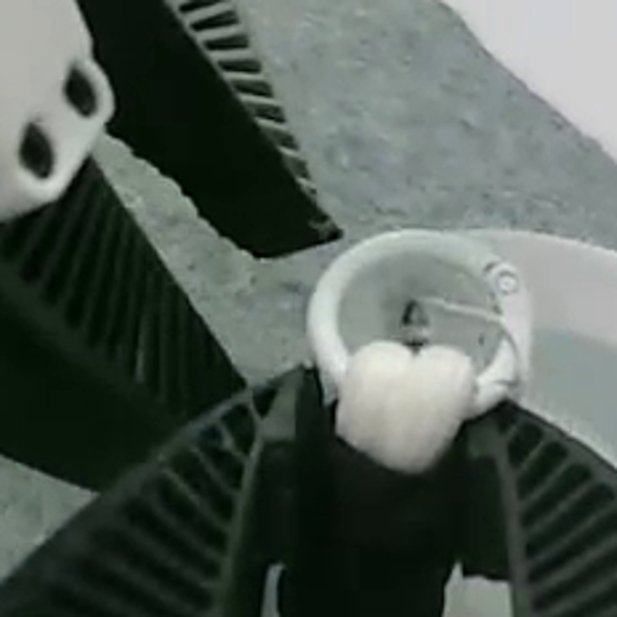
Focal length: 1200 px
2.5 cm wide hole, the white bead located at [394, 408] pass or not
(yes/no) Yes.
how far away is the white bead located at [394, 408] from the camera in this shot Roughly 5 in.
